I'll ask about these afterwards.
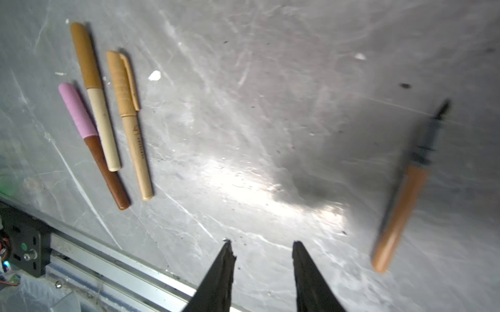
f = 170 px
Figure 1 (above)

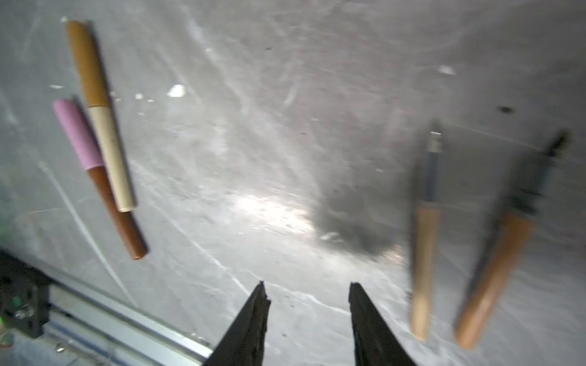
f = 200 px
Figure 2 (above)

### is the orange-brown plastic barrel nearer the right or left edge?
left

